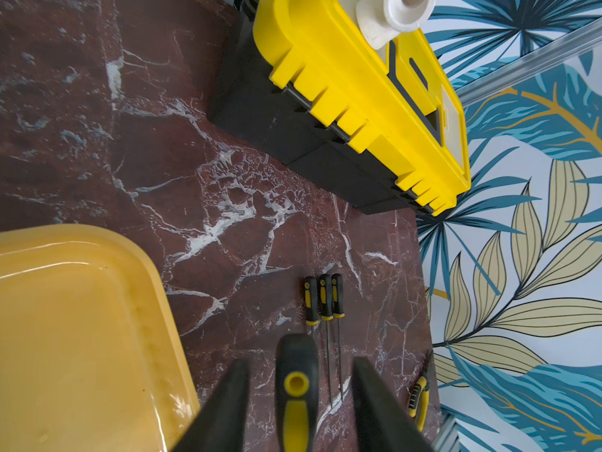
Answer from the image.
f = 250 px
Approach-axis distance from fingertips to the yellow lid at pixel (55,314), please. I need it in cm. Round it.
8 centimeters or so.
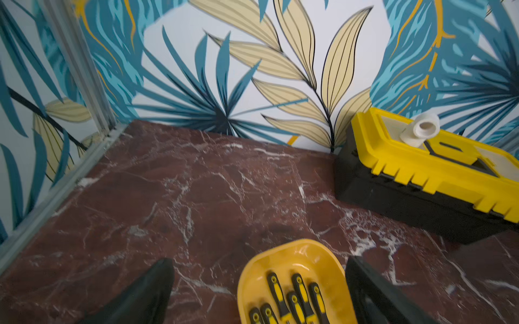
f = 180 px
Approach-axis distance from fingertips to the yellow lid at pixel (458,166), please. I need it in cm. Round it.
22 centimeters or so.
